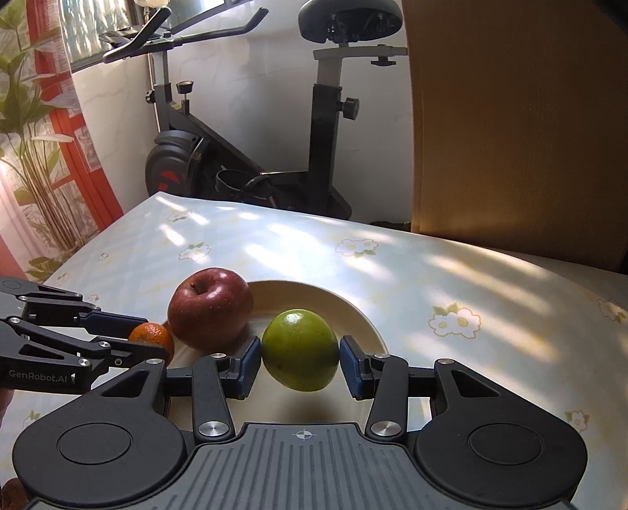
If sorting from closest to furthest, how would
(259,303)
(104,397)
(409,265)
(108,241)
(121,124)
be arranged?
1. (104,397)
2. (259,303)
3. (409,265)
4. (108,241)
5. (121,124)

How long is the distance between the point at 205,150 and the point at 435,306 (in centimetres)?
82.8

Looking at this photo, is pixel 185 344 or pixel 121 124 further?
pixel 121 124

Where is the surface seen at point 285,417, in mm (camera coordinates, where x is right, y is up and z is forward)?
(-10, -95, 180)

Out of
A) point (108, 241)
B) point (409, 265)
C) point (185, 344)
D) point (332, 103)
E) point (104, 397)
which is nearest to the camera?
point (104, 397)

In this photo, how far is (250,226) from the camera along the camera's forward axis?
39.0 cm

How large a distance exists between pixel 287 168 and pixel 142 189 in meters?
0.675

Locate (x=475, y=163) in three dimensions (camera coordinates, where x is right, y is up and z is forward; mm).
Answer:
(187, 119, 258)

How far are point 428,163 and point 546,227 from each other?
6.50 inches

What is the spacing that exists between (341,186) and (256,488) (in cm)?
106.7

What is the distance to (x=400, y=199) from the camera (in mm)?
960

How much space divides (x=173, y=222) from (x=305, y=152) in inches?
28.12

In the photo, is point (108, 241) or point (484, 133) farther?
point (108, 241)

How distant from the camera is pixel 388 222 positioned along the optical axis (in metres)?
1.041

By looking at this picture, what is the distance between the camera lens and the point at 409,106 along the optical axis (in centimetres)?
73.8

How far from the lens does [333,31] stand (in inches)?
17.00

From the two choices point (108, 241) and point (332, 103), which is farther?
point (332, 103)

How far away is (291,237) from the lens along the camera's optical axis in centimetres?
35.1

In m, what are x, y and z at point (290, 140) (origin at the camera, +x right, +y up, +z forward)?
(-0.039, 0.496, 1.014)

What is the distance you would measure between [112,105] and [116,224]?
33.11 inches

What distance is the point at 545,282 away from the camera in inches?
8.80

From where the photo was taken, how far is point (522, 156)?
22.2 centimetres

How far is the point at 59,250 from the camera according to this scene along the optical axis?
2.100 ft
